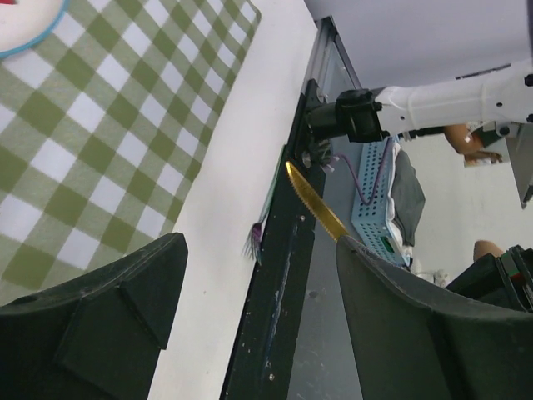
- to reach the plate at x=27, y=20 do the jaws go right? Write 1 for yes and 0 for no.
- 0
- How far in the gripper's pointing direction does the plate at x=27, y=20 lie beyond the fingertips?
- 15.7cm
